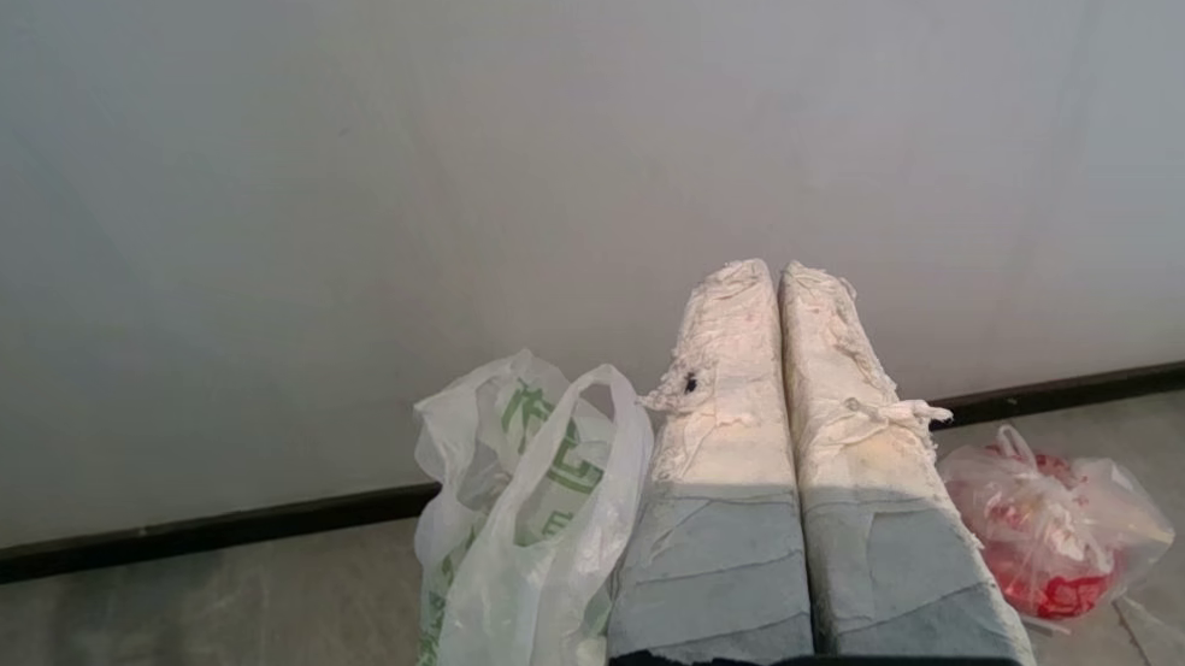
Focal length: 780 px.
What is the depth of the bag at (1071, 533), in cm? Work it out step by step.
Actual span: about 16.8 cm
Edge pixels: (1020, 435), (1106, 599)
Span in the image = sqrt((1106 - 1020)^2 + (599 - 435)^2) = 185 px
Distance from the camera = focal length * actual span / span in the image = 780 * 16.8 / 185 = 70.8 cm
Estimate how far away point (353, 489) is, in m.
0.845
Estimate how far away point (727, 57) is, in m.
0.582
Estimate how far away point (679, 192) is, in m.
0.657
